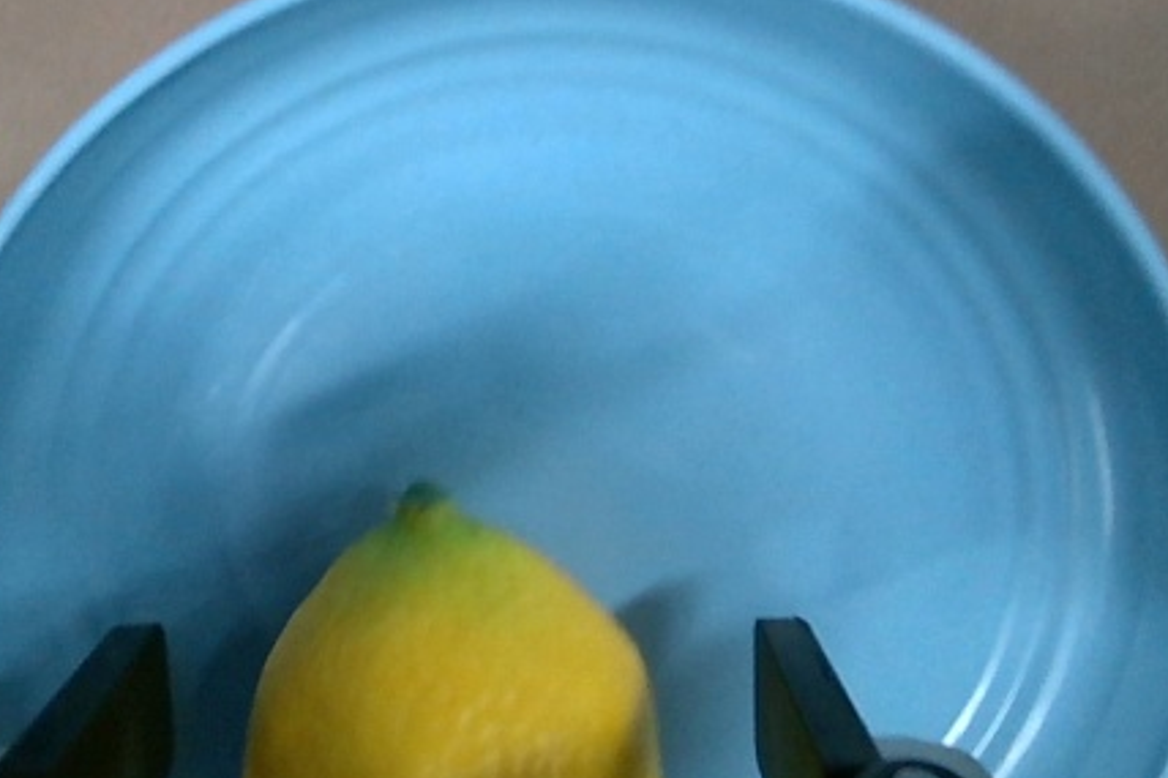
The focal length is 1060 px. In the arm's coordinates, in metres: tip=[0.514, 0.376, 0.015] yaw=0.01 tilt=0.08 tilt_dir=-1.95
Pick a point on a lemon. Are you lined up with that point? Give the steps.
Lemon: at (451, 730)
Where the gripper would land: (463, 640)
Error right in the image: about 0.002 m
Error up in the image: about 0.010 m, ignoring height (the point only appears below the landing spot because of the viewpoint)
Image right, in the arm's axes = (cos(yaw), sin(yaw)) = (cos(0.01), sin(0.01)) = (1.000, 0.010)
Image up, in the arm's axes = (-sin(yaw), cos(yaw)) = (-0.010, 1.000)
Move = error right * image right + error up * image up = 0.002 * (1.000, 0.010) + 0.010 * (-0.010, 1.000) = (0.002, 0.010) m
Target = tip + move = (0.514, 0.376) + (0.002, 0.010) = (0.516, 0.386) m
Distance to move = sqrt(0.002^2 + 0.010^2) = 0.010 m
Lined up (within 0.02 m)? 0.010 < 0.02, so yes
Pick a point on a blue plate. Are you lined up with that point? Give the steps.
Blue plate: at (639, 236)
Where the gripper would land: (463, 640)
Error right in the image: about 0.028 m
Error up in the image: about 0.062 m
Image right, in the arm's axes = (cos(yaw), sin(yaw)) = (cos(0.01), sin(0.01)) = (1.000, 0.010)
Image up, in the arm's axes = (-sin(yaw), cos(yaw)) = (-0.010, 1.000)
Move = error right * image right + error up * image up = 0.028 * (1.000, 0.010) + 0.062 * (-0.010, 1.000) = (0.027, 0.062) m
Target = tip + move = (0.514, 0.376) + (0.027, 0.062) = (0.541, 0.438) m
Distance to move = sqrt(0.027^2 + 0.062^2) = 0.068 m
Lined up (within 0.02 m)? 0.068 >= 0.02, so no
